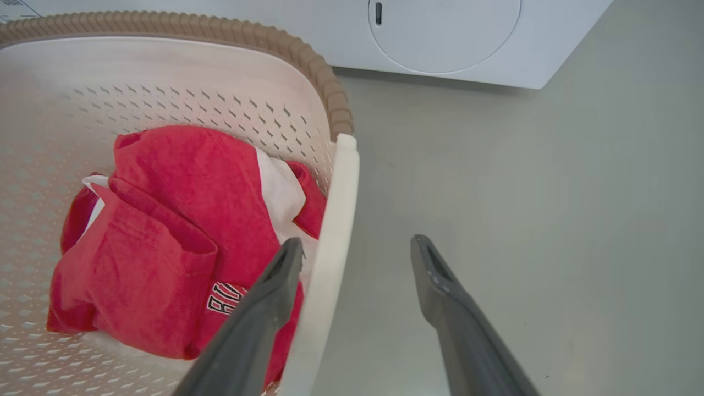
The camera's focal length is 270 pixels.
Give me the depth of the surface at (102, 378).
18.0 cm.
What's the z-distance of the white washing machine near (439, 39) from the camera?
18.3 cm.
